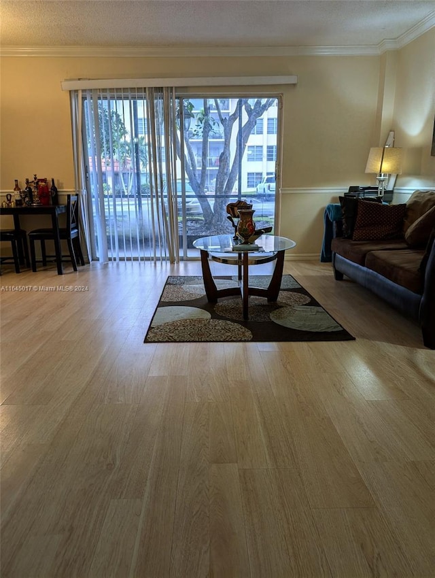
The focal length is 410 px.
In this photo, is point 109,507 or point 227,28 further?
point 227,28

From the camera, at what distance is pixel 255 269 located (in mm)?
4996

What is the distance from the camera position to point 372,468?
158 cm

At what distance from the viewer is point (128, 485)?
4.94 ft

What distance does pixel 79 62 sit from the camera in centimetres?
499

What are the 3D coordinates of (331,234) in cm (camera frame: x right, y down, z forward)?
(136, -65, 494)

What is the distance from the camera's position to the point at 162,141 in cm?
516

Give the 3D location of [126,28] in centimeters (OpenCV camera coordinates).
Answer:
(-94, -270, 430)

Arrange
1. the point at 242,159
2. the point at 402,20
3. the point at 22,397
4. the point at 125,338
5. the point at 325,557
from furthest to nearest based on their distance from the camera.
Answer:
the point at 242,159, the point at 402,20, the point at 125,338, the point at 22,397, the point at 325,557

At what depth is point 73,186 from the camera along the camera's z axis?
211 inches

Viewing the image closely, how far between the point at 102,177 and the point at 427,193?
3727mm

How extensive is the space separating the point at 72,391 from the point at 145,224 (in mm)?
3496

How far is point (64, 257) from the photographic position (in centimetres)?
553

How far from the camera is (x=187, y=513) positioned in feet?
4.53

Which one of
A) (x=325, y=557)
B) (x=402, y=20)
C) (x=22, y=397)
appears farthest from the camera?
(x=402, y=20)

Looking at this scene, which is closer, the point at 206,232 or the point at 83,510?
the point at 83,510

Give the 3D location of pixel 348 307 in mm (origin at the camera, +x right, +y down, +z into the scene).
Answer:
(1115, 159, 3535)

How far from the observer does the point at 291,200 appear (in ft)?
17.7

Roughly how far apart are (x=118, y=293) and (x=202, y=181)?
2.16m

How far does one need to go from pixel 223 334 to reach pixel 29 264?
3.43m

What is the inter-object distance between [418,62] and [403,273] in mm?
2942

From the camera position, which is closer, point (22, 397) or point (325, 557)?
point (325, 557)

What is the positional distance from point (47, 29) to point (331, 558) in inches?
202
